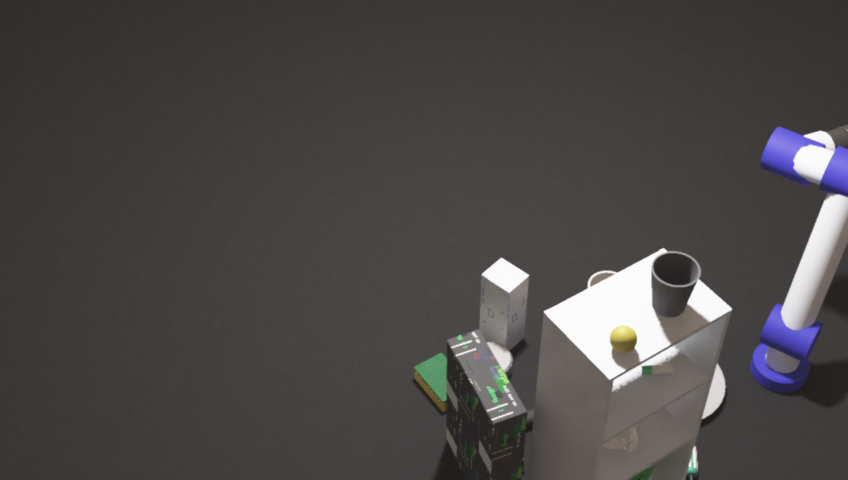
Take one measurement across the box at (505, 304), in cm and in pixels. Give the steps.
True size ≈ 8.9 cm
Endpoints: (480, 302), (526, 306)
Size in pixels = √((526 - 480)² + (306 - 302)²) = 46 px
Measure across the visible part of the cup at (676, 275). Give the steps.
True size ≈ 9.4 cm
Endpoints: (676, 252), (676, 316)
Size in pixels = 316 - 252 = 64 px
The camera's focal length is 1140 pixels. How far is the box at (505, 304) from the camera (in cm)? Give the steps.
Distance from the camera = focal length × true size / size in pixels = 1140 × 8.9 / 46 = 220.6 cm
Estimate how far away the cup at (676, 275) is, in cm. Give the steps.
Distance from the camera = focal length × true size / size in pixels = 1140 × 9.4 / 64 = 167.4 cm
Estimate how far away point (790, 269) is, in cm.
242.0
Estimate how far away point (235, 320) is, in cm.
233.5
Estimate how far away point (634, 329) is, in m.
1.672
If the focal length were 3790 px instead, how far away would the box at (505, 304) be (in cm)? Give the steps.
Distance from the camera = focal length × true size / size in pixels = 3790 × 8.9 / 46 = 733.3 cm
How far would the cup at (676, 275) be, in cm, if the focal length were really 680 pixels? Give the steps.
Distance from the camera = focal length × true size / size in pixels = 680 × 9.4 / 64 = 99.9 cm
